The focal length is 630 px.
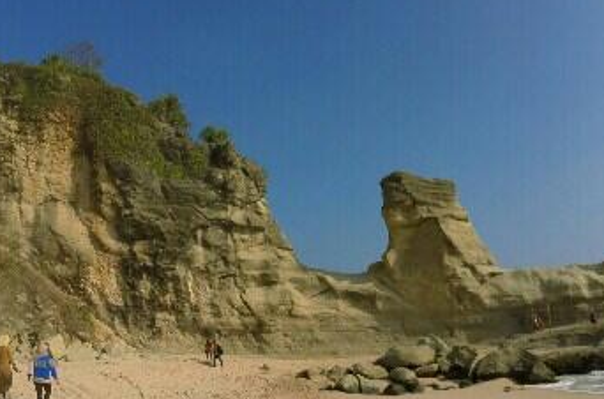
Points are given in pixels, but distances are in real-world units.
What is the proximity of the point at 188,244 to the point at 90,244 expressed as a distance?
4120mm

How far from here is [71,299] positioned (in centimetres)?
2592

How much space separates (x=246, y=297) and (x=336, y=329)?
4.65m

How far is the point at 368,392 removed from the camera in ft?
66.7

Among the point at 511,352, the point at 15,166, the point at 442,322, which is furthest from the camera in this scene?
the point at 442,322

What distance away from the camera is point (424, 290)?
32337 mm

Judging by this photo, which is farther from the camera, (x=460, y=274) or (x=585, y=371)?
(x=460, y=274)

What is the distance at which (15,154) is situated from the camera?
1050 inches

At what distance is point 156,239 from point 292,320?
732 centimetres

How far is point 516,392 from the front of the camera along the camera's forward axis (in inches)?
737

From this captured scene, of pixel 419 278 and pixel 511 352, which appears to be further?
pixel 419 278

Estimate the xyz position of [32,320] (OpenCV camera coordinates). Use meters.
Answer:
(-9.29, 4.14, 22.33)

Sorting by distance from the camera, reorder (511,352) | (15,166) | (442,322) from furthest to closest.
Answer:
(442,322) → (15,166) → (511,352)

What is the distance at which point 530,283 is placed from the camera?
1267 inches

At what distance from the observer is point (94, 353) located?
2361cm

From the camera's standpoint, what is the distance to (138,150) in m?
29.4

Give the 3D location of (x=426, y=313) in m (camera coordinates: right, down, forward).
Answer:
(6.33, 5.73, 32.15)

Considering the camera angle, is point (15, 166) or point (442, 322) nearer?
point (15, 166)

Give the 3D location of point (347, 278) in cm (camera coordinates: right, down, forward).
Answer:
(237, 405, 3307)

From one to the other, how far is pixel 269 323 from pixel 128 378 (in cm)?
1080

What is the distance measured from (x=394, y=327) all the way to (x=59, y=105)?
1913 cm

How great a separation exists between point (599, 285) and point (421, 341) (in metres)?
12.0

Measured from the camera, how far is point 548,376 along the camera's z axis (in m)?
21.2
